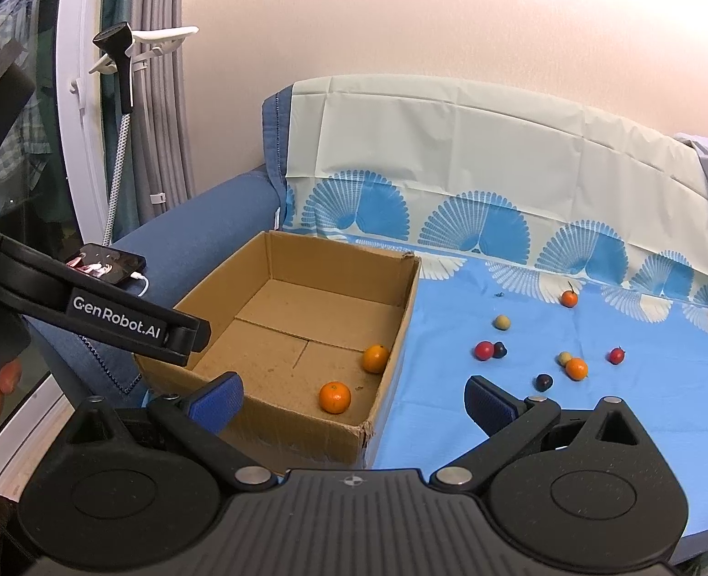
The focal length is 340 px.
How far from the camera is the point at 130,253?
43.4 centimetres

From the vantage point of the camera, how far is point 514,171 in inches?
27.32

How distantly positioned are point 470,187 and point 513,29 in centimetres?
49.1

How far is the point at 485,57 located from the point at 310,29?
492mm

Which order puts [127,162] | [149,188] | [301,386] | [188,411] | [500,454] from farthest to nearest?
[149,188] → [127,162] → [301,386] → [188,411] → [500,454]

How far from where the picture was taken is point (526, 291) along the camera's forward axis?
67.3 centimetres

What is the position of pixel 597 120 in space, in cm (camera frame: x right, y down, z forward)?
(58.3, -40.7, 59.6)

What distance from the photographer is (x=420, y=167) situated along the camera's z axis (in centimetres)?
74.2

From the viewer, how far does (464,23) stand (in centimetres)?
67.1

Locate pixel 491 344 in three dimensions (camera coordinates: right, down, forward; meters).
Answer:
(0.221, 0.090, 0.515)

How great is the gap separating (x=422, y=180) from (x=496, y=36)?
0.48m

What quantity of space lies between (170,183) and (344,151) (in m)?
0.64

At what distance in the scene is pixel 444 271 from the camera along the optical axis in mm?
727

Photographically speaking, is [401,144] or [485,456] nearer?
[485,456]

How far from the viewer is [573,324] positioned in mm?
580

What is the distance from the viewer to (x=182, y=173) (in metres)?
1.05

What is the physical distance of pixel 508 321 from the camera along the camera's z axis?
1.869 ft

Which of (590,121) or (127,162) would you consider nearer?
(590,121)

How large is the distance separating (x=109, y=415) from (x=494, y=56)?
3.285 feet

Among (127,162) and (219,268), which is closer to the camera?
(219,268)

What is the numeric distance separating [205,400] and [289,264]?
0.53 metres

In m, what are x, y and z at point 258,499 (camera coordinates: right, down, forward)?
(-0.016, 0.036, 0.049)

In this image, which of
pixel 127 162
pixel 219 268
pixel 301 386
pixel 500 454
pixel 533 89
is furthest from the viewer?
pixel 127 162
